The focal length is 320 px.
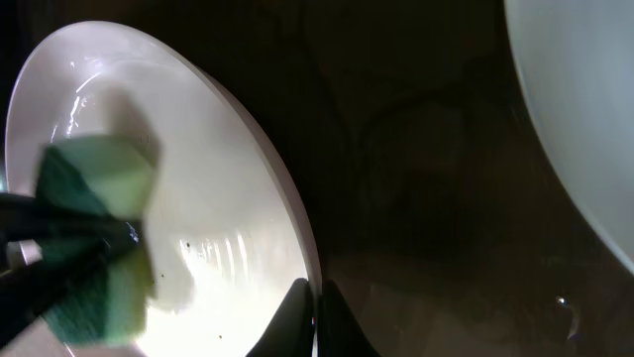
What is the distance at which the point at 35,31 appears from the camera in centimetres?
16.7

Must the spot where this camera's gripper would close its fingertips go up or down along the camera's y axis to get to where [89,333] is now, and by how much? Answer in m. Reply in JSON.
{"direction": "down", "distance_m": 0.034}

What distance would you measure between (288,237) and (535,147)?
0.08 meters

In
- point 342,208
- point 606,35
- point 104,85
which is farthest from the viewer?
point 104,85

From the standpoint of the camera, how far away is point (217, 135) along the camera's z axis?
117mm

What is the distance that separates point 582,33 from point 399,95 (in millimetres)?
40

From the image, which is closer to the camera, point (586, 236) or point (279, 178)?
point (586, 236)

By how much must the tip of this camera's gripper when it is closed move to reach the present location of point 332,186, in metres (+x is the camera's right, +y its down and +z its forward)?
(0.006, -0.032, 0.010)

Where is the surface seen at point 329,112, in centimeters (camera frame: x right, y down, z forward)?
(0.5, -2.0, 10.0)

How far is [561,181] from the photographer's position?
0.07 meters

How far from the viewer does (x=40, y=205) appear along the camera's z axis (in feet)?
0.42

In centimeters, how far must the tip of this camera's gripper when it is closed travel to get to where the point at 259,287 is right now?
3.6

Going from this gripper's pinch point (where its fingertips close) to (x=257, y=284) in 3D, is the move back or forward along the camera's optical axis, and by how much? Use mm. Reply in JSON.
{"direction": "forward", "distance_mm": 29}

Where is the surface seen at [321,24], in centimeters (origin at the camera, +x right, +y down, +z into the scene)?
(0.2, -4.5, 9.4)

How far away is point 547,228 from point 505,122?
0.03 meters

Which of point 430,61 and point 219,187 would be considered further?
point 219,187

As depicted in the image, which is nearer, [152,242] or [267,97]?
[267,97]

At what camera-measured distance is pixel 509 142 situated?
7.8 cm

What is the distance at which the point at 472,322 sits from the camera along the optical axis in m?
0.09

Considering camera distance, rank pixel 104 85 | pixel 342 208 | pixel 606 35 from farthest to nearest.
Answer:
pixel 104 85, pixel 342 208, pixel 606 35

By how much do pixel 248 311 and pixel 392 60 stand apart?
10.7cm

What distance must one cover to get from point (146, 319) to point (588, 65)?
189 millimetres

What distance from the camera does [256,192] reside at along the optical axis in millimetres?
114

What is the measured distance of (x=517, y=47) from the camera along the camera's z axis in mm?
74

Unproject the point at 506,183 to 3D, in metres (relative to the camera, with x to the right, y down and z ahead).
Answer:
(0.048, 0.002, 0.080)

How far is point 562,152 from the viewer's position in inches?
2.86

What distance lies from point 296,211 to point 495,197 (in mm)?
59
